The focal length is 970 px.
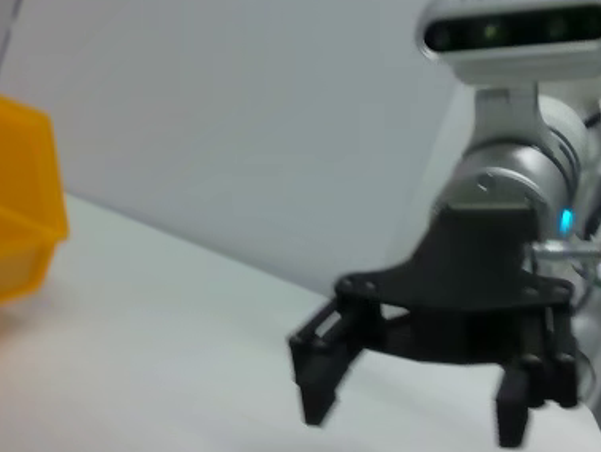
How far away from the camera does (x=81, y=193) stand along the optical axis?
902mm

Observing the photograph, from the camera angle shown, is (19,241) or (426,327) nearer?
(426,327)

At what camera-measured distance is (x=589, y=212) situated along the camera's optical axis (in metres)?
2.18

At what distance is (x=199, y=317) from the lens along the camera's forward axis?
0.69 metres

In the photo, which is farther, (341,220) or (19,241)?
(341,220)

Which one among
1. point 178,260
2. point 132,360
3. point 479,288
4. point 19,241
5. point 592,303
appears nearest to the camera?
point 479,288

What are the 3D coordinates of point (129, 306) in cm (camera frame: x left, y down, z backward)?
(11.8, 5.6, -66.3)

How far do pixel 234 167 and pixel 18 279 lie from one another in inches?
15.27

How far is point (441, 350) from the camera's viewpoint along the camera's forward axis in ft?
1.26

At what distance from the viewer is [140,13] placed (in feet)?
2.85

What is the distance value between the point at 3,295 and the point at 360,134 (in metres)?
0.43

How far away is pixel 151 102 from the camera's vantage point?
0.88m

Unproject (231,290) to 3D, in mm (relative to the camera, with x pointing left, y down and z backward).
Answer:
(56, 53, -791)

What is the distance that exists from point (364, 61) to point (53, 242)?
407 mm

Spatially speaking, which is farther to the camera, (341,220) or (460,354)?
(341,220)

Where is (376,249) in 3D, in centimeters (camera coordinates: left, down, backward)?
(-6.8, 2.1, -88.0)

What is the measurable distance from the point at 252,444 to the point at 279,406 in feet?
0.23

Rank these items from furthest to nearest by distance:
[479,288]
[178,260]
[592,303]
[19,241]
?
[592,303] → [178,260] → [19,241] → [479,288]

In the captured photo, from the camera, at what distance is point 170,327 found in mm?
655

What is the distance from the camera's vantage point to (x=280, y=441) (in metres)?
0.54

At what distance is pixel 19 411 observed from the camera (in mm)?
463

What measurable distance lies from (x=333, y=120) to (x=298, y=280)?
0.15 m

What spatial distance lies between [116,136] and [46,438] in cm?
48.2
